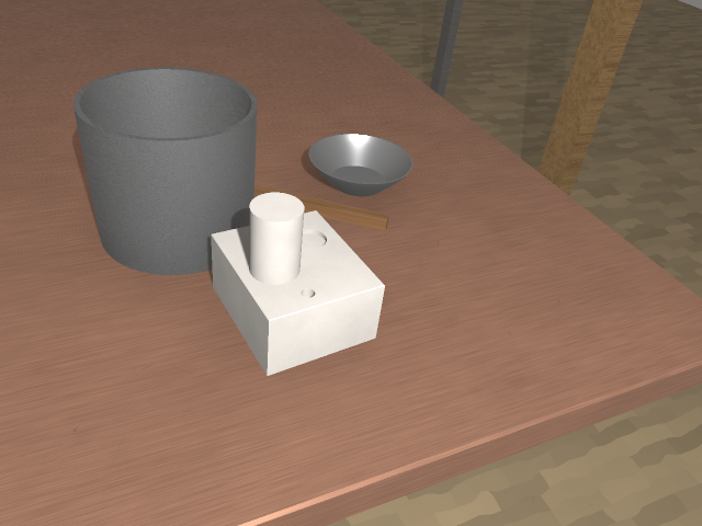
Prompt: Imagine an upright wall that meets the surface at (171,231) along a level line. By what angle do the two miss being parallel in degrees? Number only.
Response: 1

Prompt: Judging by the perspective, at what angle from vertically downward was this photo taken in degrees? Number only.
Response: 53

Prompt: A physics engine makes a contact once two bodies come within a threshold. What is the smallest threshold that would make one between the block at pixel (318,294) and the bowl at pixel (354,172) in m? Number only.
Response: 0.08

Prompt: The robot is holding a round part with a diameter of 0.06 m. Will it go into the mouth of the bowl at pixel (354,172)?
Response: yes

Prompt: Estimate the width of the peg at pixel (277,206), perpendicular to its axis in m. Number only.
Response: 0.03

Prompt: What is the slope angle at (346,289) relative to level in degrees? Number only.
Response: 1

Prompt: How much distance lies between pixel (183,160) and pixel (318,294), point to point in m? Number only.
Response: 0.12

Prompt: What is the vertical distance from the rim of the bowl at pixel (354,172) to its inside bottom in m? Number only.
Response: 0.02

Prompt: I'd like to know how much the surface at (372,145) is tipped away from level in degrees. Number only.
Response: 51

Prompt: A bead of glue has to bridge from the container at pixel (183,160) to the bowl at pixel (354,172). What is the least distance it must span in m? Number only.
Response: 0.07

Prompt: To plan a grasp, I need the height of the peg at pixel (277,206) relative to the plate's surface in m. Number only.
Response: 0.05

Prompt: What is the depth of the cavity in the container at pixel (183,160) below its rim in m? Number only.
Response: 0.10

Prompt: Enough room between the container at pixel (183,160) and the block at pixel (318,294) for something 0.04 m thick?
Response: no

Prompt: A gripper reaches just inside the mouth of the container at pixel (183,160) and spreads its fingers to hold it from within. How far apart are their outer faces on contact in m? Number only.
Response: 0.11

